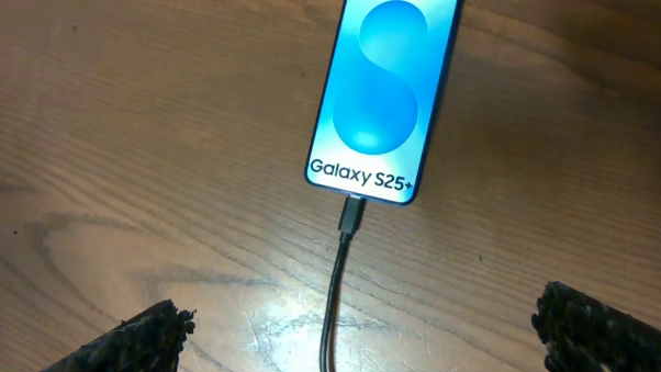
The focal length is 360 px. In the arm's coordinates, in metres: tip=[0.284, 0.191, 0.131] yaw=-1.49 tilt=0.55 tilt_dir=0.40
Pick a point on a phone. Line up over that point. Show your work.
Phone: pixel (389, 62)
Where the gripper would land: (389, 269)
Error right in the picture ≈ 0.001 m
Error up in the picture ≈ 0.134 m
Picture right, in the arm's axes = (cos(yaw), sin(yaw)) = (cos(-1.49), sin(-1.49)) = (0.081, -0.997)
Picture up, in the arm's axes = (-sin(yaw), cos(yaw)) = (0.997, 0.081)
Move = error right × picture right + error up × picture up = 0.001 × (0.081, -0.997) + 0.134 × (0.997, 0.081) = (0.134, 0.010) m
New position = tip + move = (0.284, 0.191) + (0.134, 0.010) = (0.418, 0.201) m
Length of the move = √(0.134² + 0.010²) = 0.134 m
Lined up before moving (within 0.02 m)? 0.134 ≥ 0.02, so no
